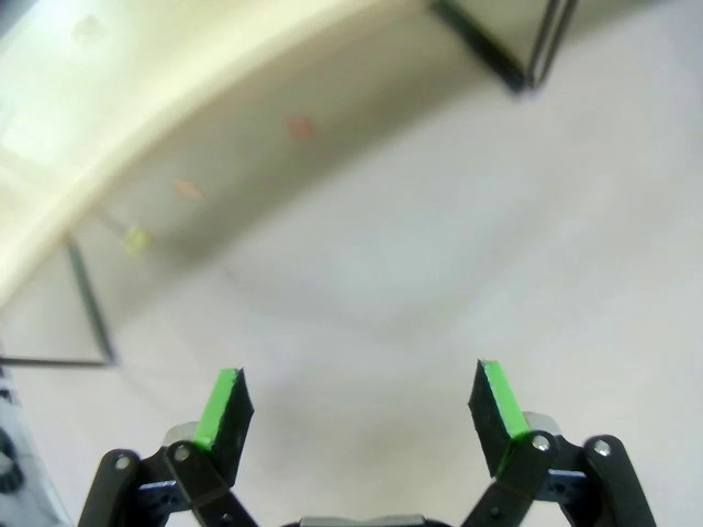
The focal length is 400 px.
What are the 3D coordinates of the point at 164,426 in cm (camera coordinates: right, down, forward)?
(-16.0, 13.4, 29.7)

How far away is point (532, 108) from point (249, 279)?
0.888 feet

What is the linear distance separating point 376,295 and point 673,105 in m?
0.34

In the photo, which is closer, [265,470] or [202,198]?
[265,470]

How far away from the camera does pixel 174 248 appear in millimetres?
320

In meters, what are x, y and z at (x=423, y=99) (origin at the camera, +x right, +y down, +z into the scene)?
(0.059, -0.140, 0.305)

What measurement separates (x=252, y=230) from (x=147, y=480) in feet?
0.81

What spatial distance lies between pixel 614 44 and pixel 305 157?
32.6cm

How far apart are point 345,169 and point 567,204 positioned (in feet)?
0.58

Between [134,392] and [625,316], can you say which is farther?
[134,392]

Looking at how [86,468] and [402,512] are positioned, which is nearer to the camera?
[402,512]

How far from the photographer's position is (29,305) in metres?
0.34

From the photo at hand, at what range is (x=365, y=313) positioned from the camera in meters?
0.29

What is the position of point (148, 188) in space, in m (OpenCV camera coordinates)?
(-0.190, -0.076, 0.335)

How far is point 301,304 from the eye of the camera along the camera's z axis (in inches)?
11.63

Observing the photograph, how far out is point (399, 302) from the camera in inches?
11.20

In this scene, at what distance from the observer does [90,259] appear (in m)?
0.34

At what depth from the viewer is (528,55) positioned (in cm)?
29.7

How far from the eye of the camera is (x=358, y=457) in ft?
0.89

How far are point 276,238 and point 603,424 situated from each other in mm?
294

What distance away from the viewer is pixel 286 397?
286 mm
